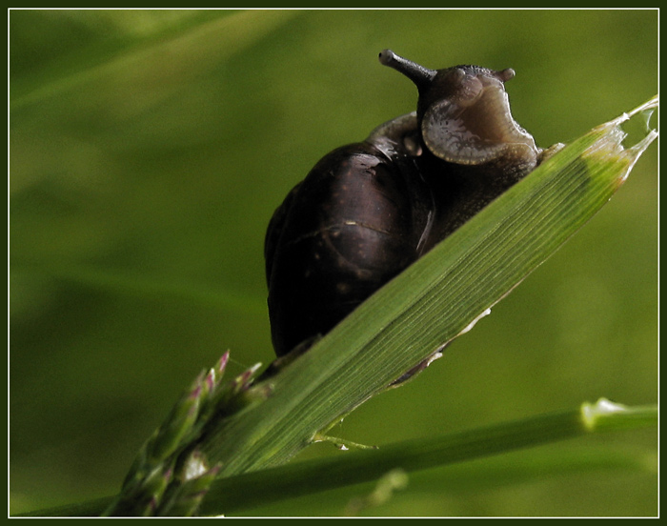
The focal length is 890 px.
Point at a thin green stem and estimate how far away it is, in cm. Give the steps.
Location: (398, 456)
Endpoints: (27, 514), (656, 409)
Span in the image = √((656 − 27)² + (514 − 409)²) = 638 px
True span ≈ 4.6 cm
Distance from the camera = focal length × true span / span in the image = 890 × 4.6 / 638 = 6.4 cm
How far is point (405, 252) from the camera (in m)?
0.091
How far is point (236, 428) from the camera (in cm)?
6.8
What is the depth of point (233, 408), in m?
0.064
